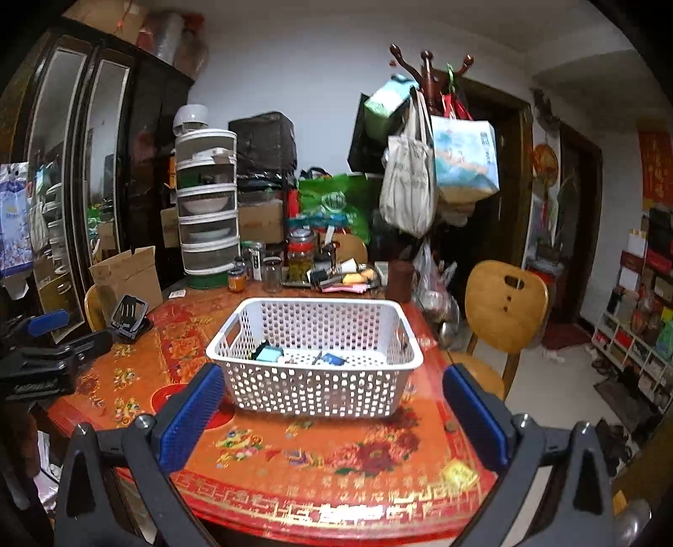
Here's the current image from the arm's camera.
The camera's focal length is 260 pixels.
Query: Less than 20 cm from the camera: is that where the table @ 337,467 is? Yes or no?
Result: No
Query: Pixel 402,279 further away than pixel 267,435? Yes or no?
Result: Yes
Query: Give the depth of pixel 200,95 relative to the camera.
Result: About 127.5 cm.
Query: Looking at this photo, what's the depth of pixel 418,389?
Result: Roughly 45.1 cm from the viewpoint.
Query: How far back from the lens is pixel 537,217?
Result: Estimated at 171.2 cm.
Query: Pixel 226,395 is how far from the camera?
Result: Maybe 42.7 cm.
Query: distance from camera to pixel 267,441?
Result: I'd say 34.0 cm.
